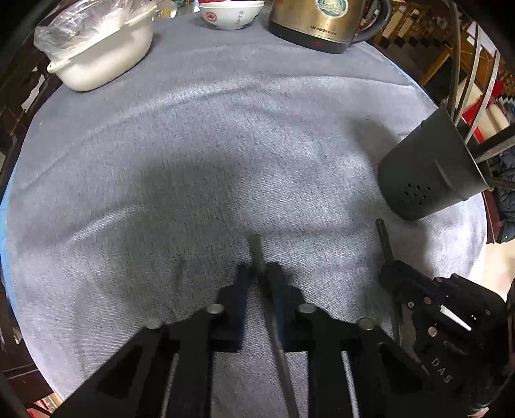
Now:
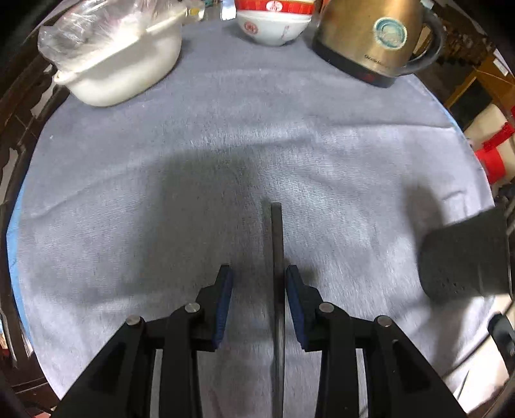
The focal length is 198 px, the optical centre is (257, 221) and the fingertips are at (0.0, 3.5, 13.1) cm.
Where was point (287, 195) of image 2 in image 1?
[235, 124]
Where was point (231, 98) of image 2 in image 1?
[192, 67]
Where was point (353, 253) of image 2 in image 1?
[301, 164]
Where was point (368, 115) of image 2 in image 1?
[313, 71]
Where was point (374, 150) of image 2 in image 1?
[318, 93]
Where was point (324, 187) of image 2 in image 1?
[269, 116]
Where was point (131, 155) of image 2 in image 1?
[110, 116]
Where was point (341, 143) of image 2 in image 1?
[284, 88]
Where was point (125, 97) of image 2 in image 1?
[106, 80]
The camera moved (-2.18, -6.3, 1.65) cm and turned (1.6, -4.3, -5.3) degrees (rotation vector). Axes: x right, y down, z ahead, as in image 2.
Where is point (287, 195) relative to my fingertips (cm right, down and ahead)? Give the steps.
Match in image 1: (235, 124)
Lens distortion: too large to triangulate
Depth by eye ≈ 14.5 cm
Right of the camera = (x − centre x) × depth ÷ focal length = (287 − 257) × 14.5 ÷ 198 = 2.2 cm
Down from the camera = (y − centre y) × depth ÷ focal length = (195 − 221) × 14.5 ÷ 198 = -1.9 cm
Offset = (right, down, depth) − fingertips = (2.2, -1.9, 14.5) − (0.0, 3.5, 13.1) = (2.2, -5.4, 1.4) cm
Between the fingers? no
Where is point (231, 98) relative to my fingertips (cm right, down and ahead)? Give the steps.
Match in image 1: (192, 67)
Lens distortion: too large to triangulate
Depth by eye ≈ 17.1 cm
Right of the camera ≈ -2.6 cm
Down from the camera ≈ -12.3 cm
Offset = (right, down, depth) − fingertips = (-2.6, -12.3, 17.1) − (0.0, 3.5, 13.1) = (-2.6, -15.8, 4.0) cm
Between the fingers? no
